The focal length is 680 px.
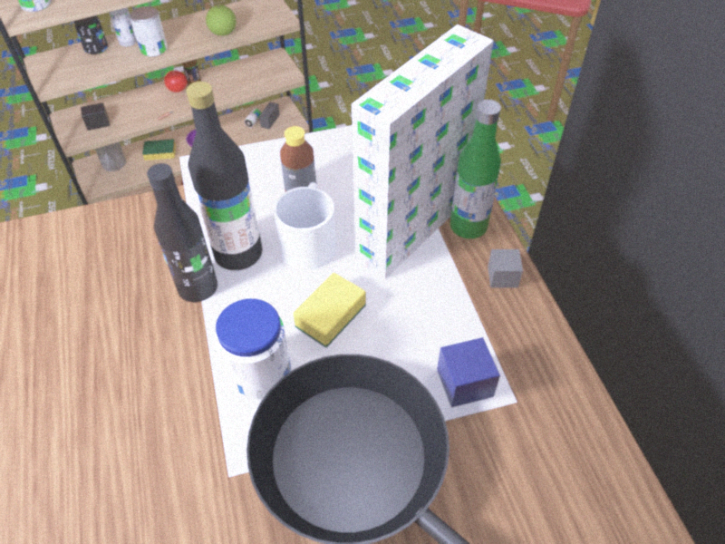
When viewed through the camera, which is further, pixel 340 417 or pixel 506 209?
pixel 506 209

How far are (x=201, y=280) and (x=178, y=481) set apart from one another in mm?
275

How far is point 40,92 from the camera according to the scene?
175.6cm

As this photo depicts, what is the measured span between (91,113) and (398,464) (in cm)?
151.4

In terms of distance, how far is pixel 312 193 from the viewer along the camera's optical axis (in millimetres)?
1005

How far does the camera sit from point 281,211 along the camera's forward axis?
100.5cm

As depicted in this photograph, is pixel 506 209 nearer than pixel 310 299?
No

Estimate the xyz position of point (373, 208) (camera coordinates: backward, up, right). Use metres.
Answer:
(-0.906, 0.085, 0.015)

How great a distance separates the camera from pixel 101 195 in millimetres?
2058

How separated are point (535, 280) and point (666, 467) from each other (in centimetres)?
50.6

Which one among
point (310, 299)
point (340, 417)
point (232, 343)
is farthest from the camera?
point (310, 299)

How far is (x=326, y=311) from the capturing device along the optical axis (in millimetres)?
931

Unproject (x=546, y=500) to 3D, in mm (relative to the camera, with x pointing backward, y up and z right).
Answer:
(-805, -271, 218)

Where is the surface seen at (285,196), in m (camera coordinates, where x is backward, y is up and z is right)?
(-0.994, 0.111, -0.113)

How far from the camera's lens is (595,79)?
116.7 centimetres

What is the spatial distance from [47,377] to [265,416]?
1.029 feet

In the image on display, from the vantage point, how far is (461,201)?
100.3cm

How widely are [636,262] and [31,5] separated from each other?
1.48 metres

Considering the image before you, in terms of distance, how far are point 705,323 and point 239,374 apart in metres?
0.70

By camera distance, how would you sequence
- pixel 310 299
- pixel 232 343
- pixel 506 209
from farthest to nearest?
pixel 506 209, pixel 310 299, pixel 232 343

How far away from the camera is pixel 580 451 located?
2.764 feet

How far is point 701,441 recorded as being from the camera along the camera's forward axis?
111.0 centimetres
